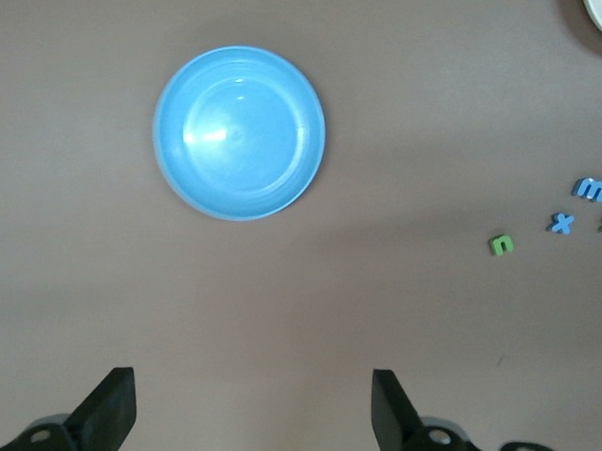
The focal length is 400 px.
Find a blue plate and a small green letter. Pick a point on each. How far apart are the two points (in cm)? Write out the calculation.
Blue plate: at (239, 129), depth ≈ 48.7 cm
Small green letter: at (501, 243), depth ≈ 52.8 cm
Difference across the image ≈ 36.9 cm
Depth difference = 52.8 - 48.7 = 4.1 cm
Distance = √(difference across the image² + depth difference²) = √(36.9² + 4.1²) = 37.1 cm
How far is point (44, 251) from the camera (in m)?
0.527
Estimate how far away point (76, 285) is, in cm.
53.9
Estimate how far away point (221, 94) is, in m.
0.475
